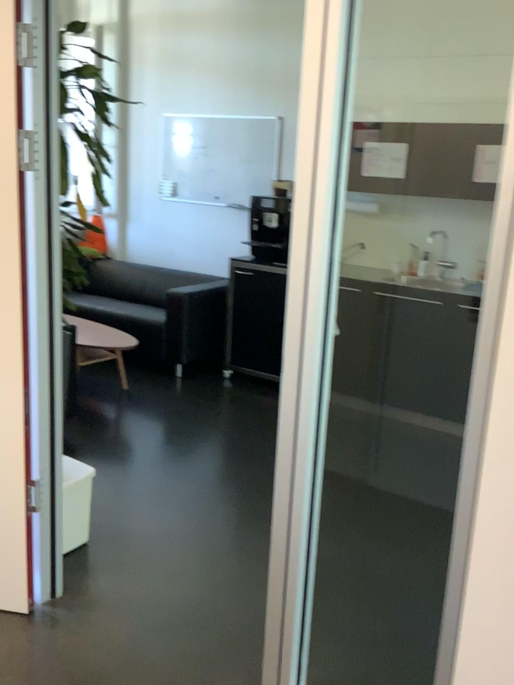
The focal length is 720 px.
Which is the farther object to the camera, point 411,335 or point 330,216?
point 411,335

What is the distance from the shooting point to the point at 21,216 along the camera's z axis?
224 cm

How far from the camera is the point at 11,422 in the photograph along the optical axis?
240cm

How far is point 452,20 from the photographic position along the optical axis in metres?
4.50

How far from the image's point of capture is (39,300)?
235cm

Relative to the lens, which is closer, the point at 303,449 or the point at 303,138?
the point at 303,138

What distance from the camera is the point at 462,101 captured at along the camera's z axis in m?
4.67

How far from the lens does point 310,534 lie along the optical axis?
2005 millimetres

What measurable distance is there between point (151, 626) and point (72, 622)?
26 cm

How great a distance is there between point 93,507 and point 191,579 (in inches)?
29.6

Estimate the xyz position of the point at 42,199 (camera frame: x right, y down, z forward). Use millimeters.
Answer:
(-665, -444, 2268)

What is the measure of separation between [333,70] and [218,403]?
335 cm

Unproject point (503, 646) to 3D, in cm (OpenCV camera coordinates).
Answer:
(56, 69, 164)

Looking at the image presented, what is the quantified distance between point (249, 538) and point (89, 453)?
1.23 metres

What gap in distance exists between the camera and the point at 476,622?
1669mm

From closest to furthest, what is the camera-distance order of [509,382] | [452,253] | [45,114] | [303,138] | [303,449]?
[509,382], [303,138], [303,449], [45,114], [452,253]

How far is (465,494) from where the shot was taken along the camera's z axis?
5.34ft

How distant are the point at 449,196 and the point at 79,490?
297 centimetres

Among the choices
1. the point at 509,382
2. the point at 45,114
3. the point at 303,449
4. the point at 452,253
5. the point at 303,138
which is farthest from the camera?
the point at 452,253

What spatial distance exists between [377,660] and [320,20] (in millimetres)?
1922

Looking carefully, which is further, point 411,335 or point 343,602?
point 411,335

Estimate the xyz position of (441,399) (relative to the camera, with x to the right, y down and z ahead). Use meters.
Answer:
(1.15, 0.35, 4.48)

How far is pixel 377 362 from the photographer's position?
4619 mm
